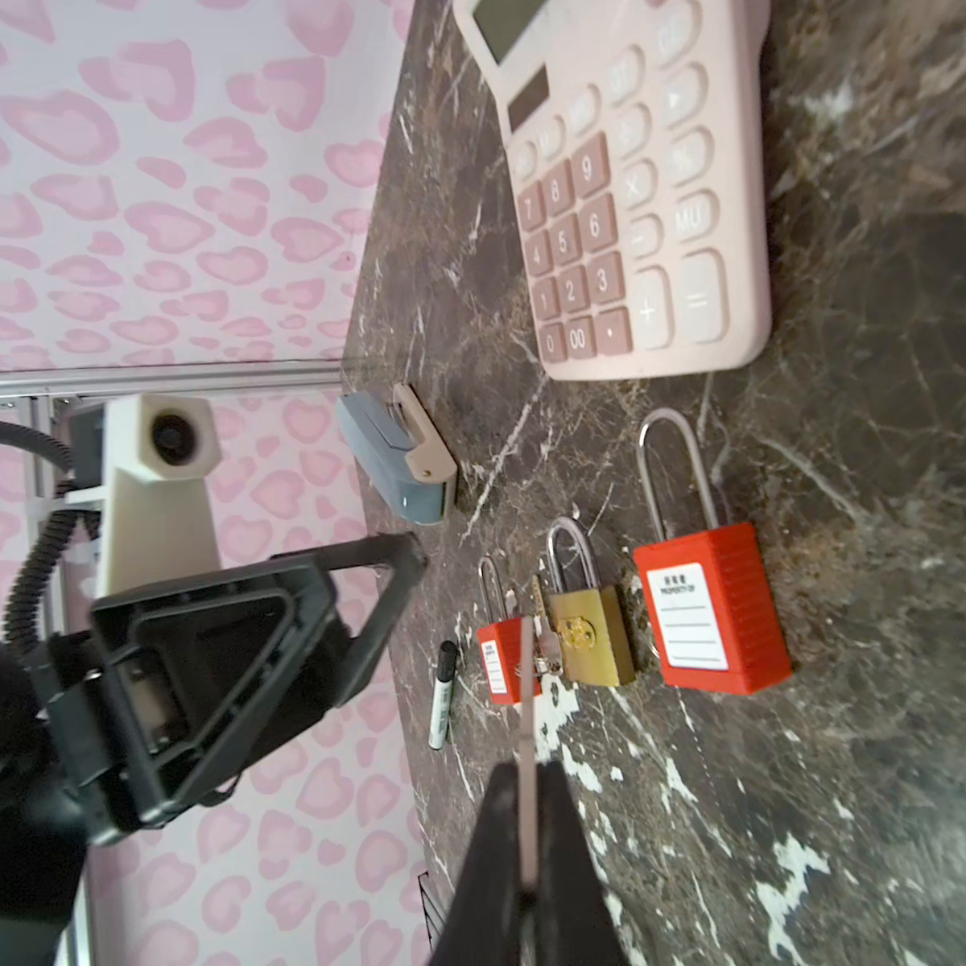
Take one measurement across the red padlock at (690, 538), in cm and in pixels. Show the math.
Real size ≈ 9.5 cm
Edges: (656, 410), (733, 693)
Apparent size = √((733 - 656)² + (693 - 410)²) = 293 px
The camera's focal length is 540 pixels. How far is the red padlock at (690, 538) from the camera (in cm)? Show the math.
Depth = focal length × real size / apparent size = 540 × 9.5 / 293 = 17.5 cm
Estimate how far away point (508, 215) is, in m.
0.285
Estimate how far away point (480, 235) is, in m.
0.319
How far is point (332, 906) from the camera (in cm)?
73.9
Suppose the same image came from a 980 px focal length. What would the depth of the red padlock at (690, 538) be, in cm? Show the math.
Depth = focal length × real size / apparent size = 980 × 9.5 / 293 = 31.8 cm
